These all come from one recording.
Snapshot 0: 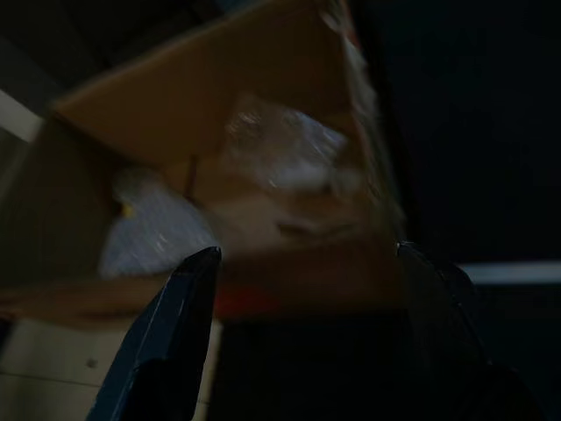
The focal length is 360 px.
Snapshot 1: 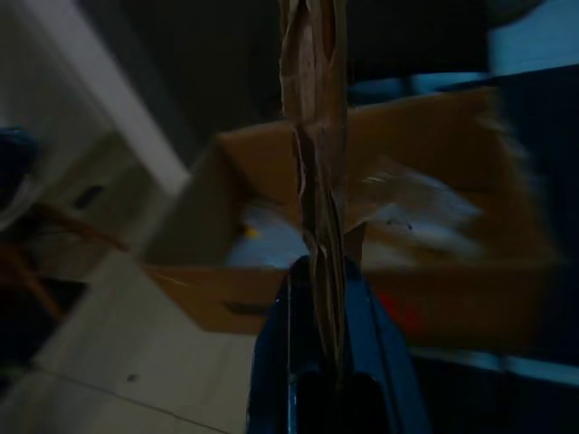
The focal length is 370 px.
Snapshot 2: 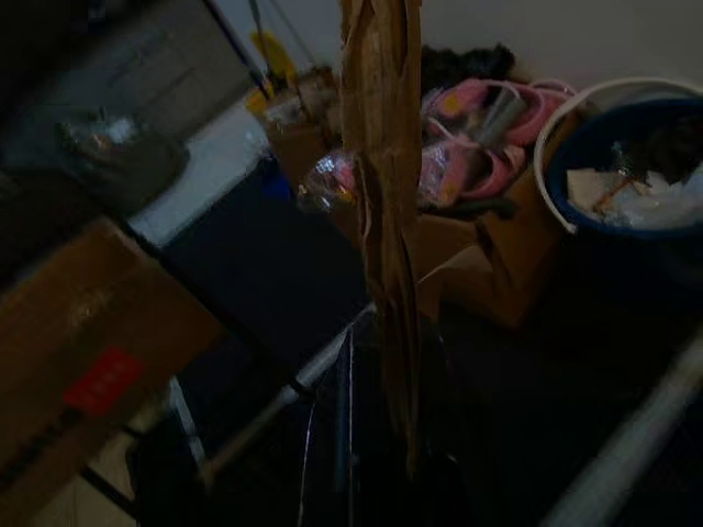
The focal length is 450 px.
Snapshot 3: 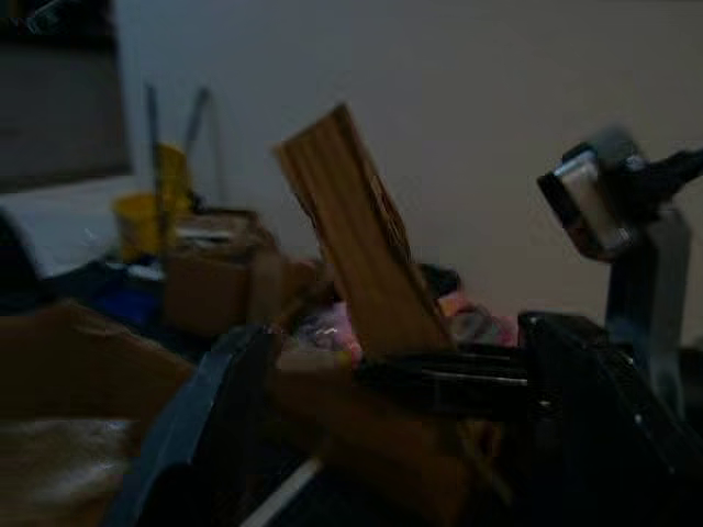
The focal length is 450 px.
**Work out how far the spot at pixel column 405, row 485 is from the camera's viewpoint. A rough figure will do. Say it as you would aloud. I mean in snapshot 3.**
eighty-five centimetres

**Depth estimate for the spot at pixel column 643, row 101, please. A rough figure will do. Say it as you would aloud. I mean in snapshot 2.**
seventy-two centimetres

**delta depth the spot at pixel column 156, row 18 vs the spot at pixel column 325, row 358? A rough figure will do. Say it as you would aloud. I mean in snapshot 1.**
seventy-six centimetres

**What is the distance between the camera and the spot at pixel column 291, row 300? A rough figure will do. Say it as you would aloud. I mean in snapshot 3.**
one hundred fifteen centimetres

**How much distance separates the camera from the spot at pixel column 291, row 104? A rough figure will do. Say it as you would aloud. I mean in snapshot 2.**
one hundred thirty-seven centimetres

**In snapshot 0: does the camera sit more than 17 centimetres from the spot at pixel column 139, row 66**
yep

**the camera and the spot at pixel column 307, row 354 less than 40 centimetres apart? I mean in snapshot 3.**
nope

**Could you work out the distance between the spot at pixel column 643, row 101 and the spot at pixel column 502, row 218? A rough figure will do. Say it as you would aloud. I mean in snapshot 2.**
thirty centimetres

